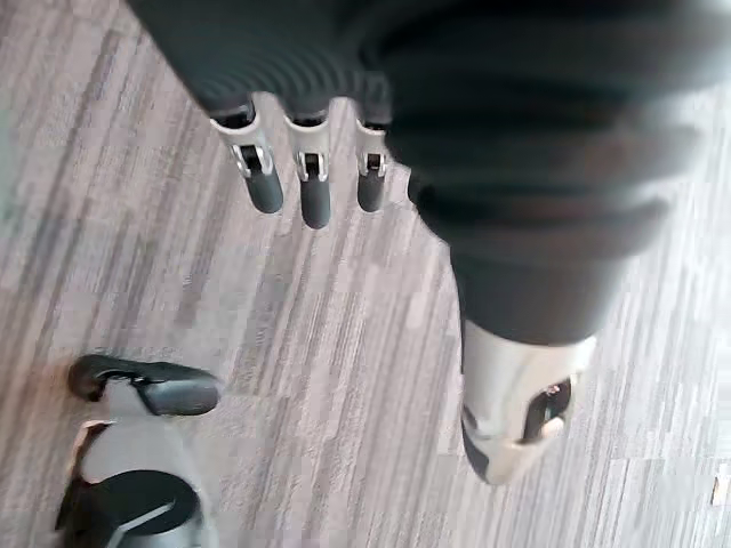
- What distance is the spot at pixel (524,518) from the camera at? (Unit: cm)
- Approx. 92 centimeters.
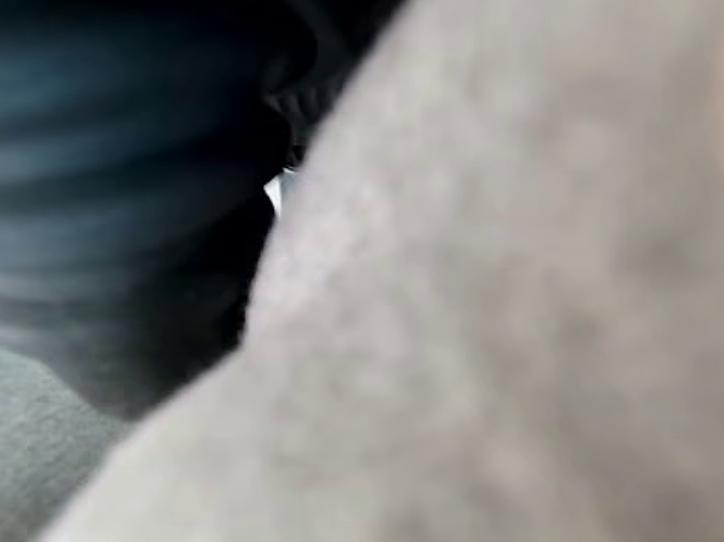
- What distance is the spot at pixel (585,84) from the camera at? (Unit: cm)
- Approx. 6 centimeters.
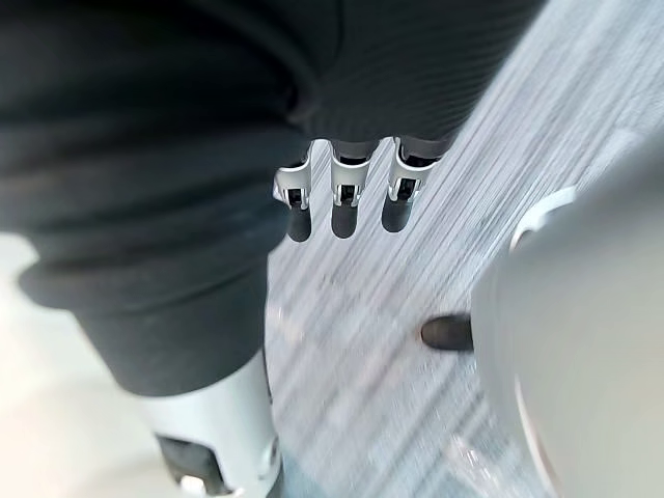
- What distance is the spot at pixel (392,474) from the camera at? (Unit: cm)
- Approx. 55 centimeters.
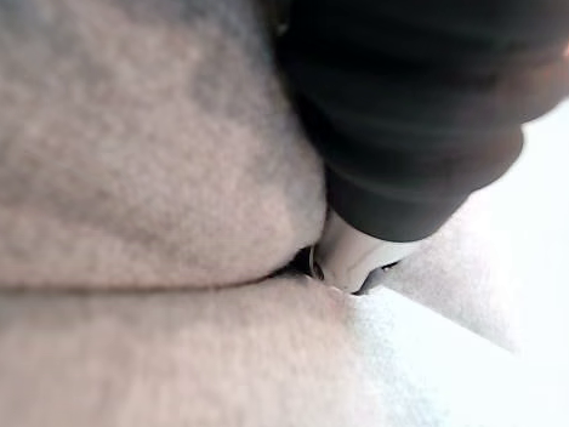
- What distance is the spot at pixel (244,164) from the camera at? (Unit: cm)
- Approx. 7 centimeters.
